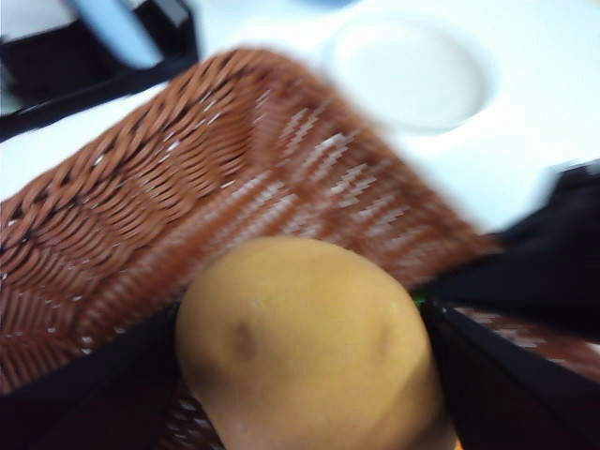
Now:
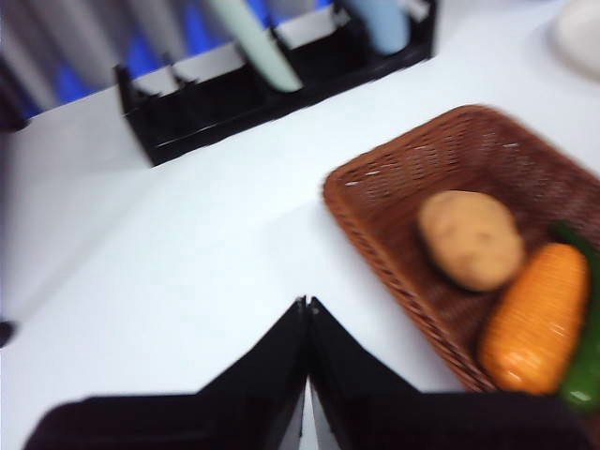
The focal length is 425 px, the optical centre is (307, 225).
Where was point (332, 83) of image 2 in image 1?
[67, 101]
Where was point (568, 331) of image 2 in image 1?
out of view
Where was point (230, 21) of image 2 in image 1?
out of view
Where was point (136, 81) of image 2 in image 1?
out of view
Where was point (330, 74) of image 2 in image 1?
[65, 86]
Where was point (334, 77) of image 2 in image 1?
[69, 92]
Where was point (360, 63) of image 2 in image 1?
[107, 73]
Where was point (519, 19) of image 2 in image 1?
[300, 28]
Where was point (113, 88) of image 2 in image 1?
out of view
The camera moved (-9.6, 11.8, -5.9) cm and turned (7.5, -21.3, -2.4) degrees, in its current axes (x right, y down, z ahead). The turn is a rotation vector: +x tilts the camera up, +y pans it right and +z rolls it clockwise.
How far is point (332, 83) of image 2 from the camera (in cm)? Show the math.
Match in image 1: (67, 101)
Lens distortion: small
Without the rotation = (67, 101) rotated by (-7.5, 21.3, 2.4) degrees = (253, 165)
Disparity in y = 165 - 83 = 82 px
Pixels from centre = 165 - 225 = -60 px
Depth = (focal length * move down - pixels from centre * move ahead) / disparity = (425 * 11.8 - (-60) * (-5.9)) / 82 = (5015 - 354) / 82 = 4661 / 82 = 56.8 cm
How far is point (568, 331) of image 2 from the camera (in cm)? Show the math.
Match in image 1: out of view, so can't triangulate
Depth ≈ 28.4 cm
